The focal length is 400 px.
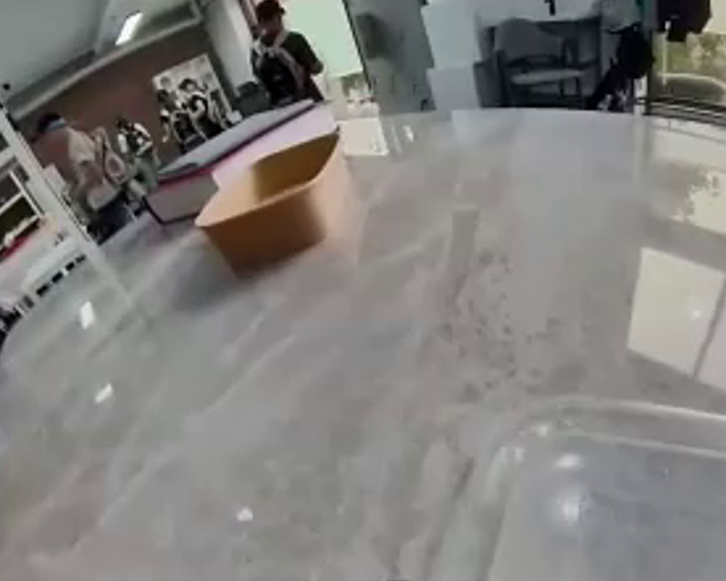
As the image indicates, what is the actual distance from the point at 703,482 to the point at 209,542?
0.193 meters

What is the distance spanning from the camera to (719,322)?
13.5 centimetres

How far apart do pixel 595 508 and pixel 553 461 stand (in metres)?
0.023

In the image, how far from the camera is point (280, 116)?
1.922 ft

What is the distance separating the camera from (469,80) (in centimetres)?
290.7

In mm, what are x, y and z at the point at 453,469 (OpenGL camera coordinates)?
(32, -64, -130)

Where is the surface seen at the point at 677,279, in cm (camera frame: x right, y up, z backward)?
(15.6, 1.3, -16.4)

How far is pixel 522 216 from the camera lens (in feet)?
0.837

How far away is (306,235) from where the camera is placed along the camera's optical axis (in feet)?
1.044

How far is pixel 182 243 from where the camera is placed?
469 mm

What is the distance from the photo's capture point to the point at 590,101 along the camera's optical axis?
2354mm

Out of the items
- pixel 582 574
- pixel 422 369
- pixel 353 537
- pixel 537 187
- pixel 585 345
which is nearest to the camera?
pixel 582 574

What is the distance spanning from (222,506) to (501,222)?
23.1 centimetres

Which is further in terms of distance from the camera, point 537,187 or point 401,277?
point 537,187

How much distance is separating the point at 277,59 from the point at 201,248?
301.6cm

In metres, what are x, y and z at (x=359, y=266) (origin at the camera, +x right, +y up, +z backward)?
(-0.003, 0.016, -0.271)

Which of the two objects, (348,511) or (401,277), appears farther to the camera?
(401,277)

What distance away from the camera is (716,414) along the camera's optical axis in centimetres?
10.4

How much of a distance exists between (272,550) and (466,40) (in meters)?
3.355

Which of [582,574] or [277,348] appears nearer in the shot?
[582,574]

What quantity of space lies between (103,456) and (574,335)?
10.73 inches

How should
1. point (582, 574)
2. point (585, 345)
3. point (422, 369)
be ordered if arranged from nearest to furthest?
point (582, 574) < point (585, 345) < point (422, 369)

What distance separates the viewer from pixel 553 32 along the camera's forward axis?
226.6cm
